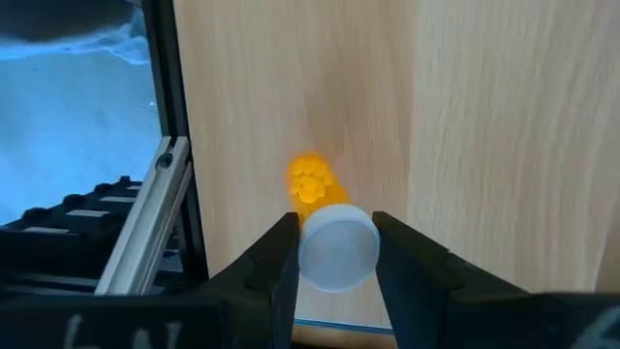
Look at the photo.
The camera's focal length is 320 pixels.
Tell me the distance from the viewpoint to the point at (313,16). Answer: Estimated at 13.5 cm.
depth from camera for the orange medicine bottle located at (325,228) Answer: I'd say 8.7 cm.
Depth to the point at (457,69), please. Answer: Roughly 13.3 cm.
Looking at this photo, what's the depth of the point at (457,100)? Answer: Around 13.6 cm.
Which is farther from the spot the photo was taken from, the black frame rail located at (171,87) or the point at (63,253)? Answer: the point at (63,253)
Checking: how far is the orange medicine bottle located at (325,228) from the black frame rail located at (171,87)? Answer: Close to 16.9 cm.
